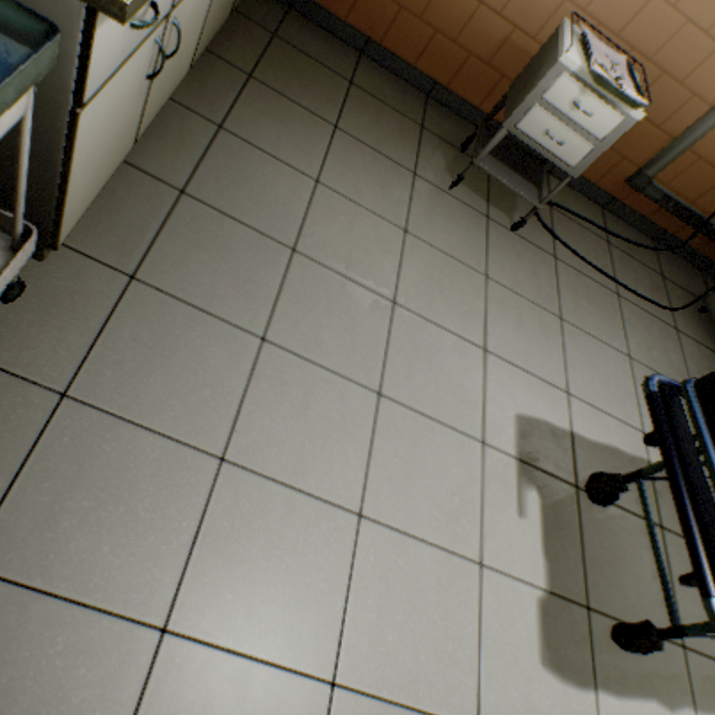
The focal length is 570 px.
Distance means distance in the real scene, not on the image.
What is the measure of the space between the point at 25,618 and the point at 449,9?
3.56 metres

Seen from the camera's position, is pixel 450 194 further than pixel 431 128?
No

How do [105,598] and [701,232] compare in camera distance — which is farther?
[701,232]

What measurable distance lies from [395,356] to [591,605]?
120cm

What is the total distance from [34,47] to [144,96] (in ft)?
2.80

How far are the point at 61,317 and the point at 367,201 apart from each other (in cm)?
159

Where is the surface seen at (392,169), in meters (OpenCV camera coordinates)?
(0.18, -1.01, 3.06)

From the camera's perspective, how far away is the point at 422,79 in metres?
3.62

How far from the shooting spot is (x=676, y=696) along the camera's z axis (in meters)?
2.22

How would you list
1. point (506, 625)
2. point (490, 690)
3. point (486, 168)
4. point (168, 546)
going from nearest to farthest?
point (168, 546), point (490, 690), point (506, 625), point (486, 168)

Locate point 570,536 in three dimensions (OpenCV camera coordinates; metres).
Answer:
(0.85, 0.72, 2.36)

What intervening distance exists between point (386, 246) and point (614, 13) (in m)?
1.96

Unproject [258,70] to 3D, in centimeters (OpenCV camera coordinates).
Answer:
(-52, -149, 291)

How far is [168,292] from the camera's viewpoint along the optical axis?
1956 mm

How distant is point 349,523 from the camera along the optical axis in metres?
1.87

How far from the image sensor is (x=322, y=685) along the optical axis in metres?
1.58

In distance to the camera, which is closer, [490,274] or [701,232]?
[490,274]

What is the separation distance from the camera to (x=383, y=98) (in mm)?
3400

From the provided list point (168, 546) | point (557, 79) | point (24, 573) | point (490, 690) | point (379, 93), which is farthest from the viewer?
point (379, 93)

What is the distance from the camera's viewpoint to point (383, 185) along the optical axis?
294 centimetres

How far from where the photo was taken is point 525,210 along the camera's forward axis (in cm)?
357

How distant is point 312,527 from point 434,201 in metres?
1.98

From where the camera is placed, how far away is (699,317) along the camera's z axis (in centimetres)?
403
